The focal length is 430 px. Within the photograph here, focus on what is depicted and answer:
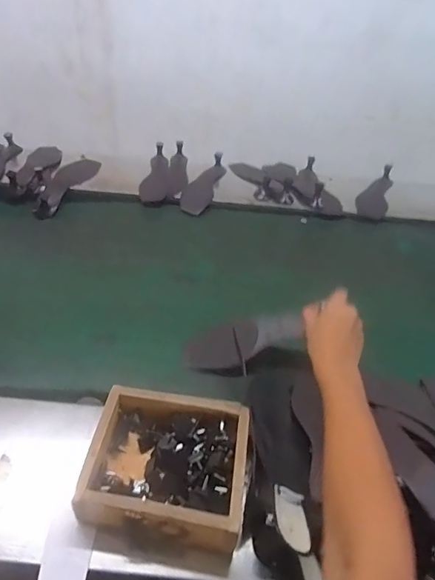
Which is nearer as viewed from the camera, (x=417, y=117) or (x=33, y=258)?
(x=33, y=258)

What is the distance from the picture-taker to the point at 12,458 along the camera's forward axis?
0.529 metres

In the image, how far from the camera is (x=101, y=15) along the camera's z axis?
1.559 metres

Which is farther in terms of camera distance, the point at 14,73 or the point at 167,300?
the point at 14,73

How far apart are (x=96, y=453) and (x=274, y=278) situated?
19.78 inches

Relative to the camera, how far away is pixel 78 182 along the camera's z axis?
1015mm

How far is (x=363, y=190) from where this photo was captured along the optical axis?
1.115 m

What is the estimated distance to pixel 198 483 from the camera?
0.491 metres

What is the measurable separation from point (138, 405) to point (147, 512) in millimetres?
134

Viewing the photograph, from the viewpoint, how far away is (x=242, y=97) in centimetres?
179.9

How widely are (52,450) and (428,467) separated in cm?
45.7

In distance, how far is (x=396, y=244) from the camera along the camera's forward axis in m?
0.983

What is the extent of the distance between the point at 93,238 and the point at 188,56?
1.134 meters

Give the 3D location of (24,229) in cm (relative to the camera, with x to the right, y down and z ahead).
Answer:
(-43.0, -13.6, 92.5)

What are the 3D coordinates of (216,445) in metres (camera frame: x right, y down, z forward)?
(-0.002, 0.189, 0.525)

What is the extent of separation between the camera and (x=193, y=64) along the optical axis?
67.04 inches

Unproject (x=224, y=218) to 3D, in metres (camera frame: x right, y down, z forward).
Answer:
(0.014, -0.166, 0.994)

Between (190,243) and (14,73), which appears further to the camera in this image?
(14,73)

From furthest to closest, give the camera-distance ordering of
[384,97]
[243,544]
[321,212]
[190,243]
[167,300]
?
[384,97], [321,212], [190,243], [167,300], [243,544]

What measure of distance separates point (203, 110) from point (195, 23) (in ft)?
1.056

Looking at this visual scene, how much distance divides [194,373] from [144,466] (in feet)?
0.562

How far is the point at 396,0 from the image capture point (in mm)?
1556

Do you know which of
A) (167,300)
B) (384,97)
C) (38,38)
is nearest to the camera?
(167,300)
